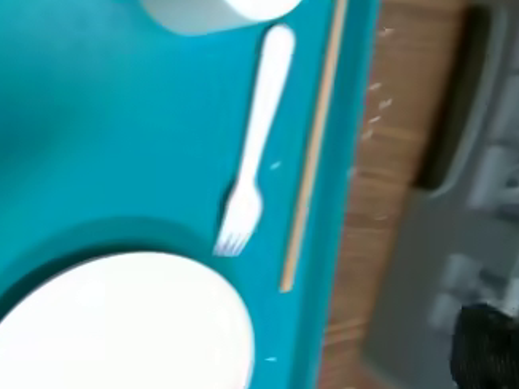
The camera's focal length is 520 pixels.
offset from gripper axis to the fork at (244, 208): Right by 2.4cm / down by 12.6cm
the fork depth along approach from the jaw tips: 22.6cm
